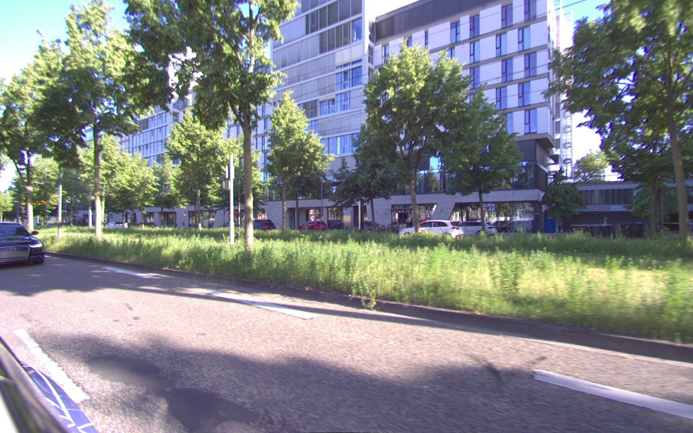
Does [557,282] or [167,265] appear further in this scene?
[167,265]

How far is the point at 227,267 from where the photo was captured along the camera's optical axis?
8353mm

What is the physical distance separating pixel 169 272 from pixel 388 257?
5.63m

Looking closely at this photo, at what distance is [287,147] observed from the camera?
23.8 meters

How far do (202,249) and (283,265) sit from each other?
11.8 ft

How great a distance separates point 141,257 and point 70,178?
4929 cm

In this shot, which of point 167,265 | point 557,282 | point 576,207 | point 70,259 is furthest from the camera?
point 576,207

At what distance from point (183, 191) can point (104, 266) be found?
41.5 metres

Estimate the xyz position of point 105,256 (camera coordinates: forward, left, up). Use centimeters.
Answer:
(1229, 804, -135)

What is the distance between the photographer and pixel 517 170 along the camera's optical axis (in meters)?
25.2

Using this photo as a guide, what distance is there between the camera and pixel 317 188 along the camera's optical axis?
125ft

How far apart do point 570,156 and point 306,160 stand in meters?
37.7

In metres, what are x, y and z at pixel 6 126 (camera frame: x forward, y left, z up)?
(20.25, 18.83, 4.83)

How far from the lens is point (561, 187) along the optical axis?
36.4 meters

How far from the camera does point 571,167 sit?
44.9 metres

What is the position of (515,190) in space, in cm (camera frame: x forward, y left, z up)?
(3885, -1879, 257)

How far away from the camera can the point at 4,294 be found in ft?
24.2

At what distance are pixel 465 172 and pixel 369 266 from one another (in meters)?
22.7

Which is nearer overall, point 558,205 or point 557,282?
point 557,282

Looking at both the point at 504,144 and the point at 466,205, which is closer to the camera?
the point at 504,144

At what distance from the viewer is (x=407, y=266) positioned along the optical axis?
22.5 feet

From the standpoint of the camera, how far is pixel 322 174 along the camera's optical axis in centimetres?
3953

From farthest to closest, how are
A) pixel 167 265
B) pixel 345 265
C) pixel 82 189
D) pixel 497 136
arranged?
pixel 82 189 > pixel 497 136 > pixel 167 265 > pixel 345 265
